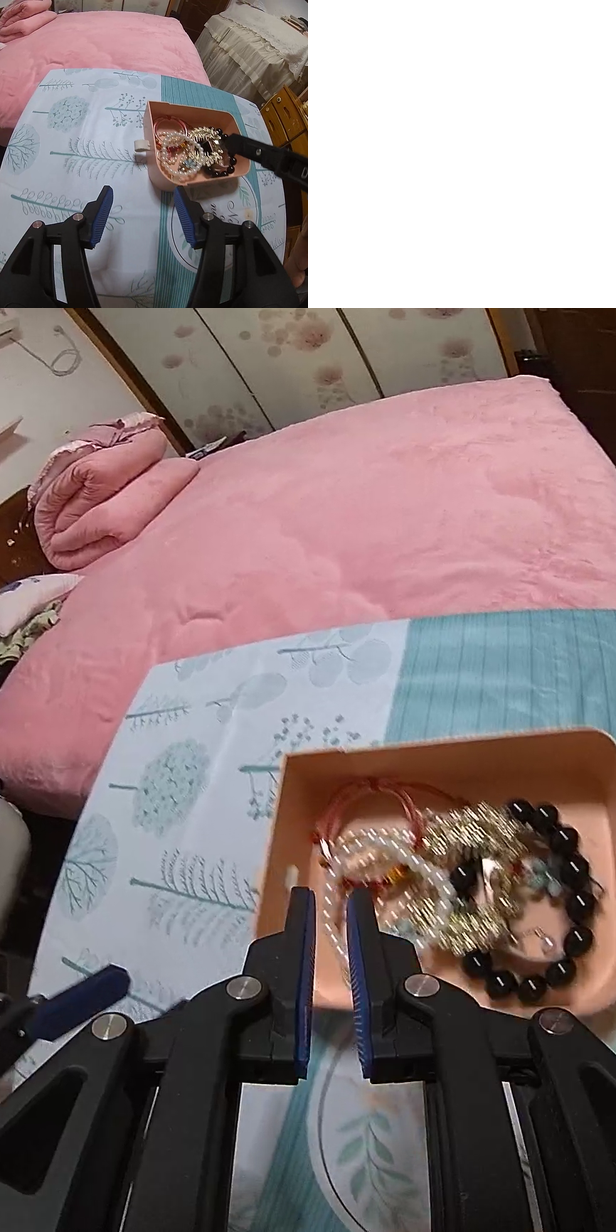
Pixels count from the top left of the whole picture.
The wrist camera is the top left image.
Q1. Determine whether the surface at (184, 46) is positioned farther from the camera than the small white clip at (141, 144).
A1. Yes.

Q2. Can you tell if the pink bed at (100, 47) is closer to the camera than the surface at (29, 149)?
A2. No.

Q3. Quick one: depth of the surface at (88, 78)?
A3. ~27.6 cm.

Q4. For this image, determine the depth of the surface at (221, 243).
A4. ~5.5 cm.

